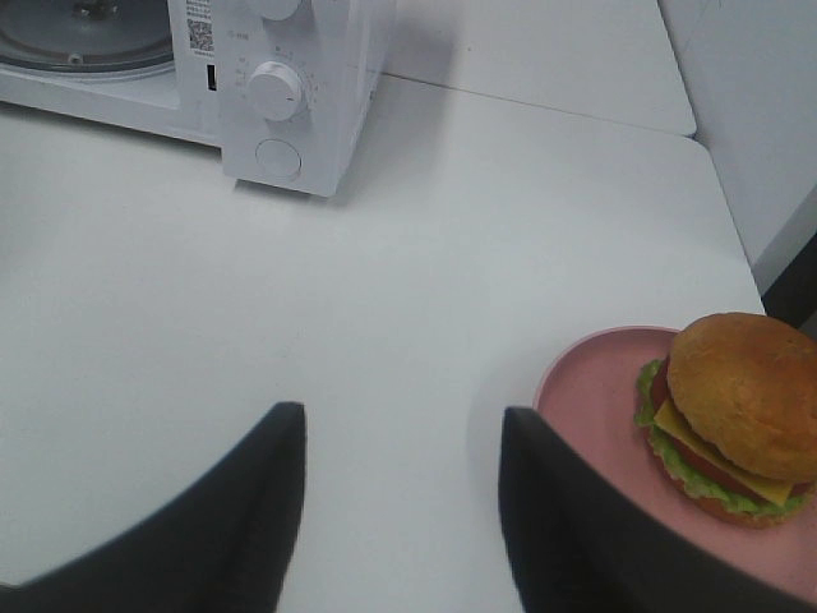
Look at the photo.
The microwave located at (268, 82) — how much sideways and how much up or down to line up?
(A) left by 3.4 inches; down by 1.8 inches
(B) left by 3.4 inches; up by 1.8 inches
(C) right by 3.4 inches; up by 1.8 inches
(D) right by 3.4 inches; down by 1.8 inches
(B) left by 3.4 inches; up by 1.8 inches
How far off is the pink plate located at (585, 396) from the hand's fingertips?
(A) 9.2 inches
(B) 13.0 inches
(B) 13.0 inches
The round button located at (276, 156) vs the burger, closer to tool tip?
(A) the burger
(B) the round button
(A) the burger
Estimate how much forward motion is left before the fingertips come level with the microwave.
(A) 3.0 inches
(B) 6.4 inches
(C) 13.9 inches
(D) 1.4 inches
(C) 13.9 inches
